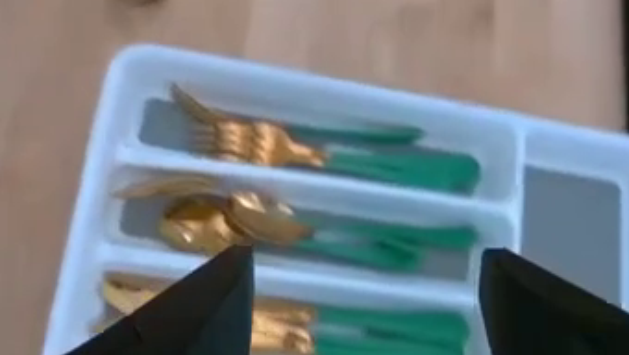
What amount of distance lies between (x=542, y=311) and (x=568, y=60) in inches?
16.92

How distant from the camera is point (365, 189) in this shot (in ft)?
1.226

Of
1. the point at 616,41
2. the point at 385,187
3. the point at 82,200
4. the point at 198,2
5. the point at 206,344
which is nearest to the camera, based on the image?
the point at 206,344

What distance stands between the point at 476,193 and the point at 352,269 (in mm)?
102

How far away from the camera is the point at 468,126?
39.5 centimetres

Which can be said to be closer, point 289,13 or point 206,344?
point 206,344

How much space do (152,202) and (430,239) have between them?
0.181 metres

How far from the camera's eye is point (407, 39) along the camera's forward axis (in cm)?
44.0

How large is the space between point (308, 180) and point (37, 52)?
0.195 metres

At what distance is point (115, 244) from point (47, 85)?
11.4 centimetres

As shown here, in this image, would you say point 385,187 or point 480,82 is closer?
point 385,187

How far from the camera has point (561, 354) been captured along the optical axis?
3.10 inches

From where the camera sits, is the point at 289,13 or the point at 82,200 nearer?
the point at 82,200

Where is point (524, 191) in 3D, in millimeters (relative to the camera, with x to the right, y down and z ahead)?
(149, 10, 424)

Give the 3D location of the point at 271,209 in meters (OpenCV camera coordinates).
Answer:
(-0.027, 0.020, 0.368)

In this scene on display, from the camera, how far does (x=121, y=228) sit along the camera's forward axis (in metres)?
0.370

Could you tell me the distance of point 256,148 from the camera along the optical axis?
374 mm

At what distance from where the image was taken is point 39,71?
383mm

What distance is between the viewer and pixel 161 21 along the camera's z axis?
40.6 centimetres

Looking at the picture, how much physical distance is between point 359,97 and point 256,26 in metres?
0.099

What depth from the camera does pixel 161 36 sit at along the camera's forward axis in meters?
0.404

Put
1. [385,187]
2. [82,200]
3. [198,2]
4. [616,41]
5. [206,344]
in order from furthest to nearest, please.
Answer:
[616,41]
[198,2]
[385,187]
[82,200]
[206,344]

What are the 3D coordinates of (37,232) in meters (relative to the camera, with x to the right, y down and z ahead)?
(-0.168, 0.033, 0.364)
